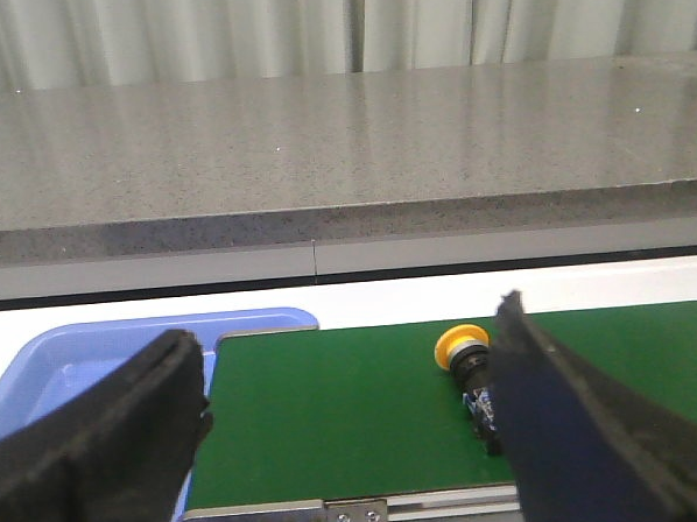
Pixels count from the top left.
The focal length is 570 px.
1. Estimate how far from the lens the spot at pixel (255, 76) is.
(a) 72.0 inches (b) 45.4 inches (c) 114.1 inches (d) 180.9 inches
(b)
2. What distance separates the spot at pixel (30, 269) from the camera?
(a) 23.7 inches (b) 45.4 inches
(a)
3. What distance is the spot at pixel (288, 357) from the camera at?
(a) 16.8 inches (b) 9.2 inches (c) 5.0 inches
(a)
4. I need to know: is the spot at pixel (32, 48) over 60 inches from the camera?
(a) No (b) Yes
(a)
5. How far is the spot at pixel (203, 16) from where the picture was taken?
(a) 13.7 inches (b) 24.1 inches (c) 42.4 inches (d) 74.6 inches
(c)
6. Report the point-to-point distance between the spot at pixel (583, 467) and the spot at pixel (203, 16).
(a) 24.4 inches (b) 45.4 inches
(b)
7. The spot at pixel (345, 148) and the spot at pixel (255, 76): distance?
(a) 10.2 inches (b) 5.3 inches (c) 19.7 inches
(c)
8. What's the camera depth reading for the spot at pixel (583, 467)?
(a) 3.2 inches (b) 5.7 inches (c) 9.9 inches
(a)
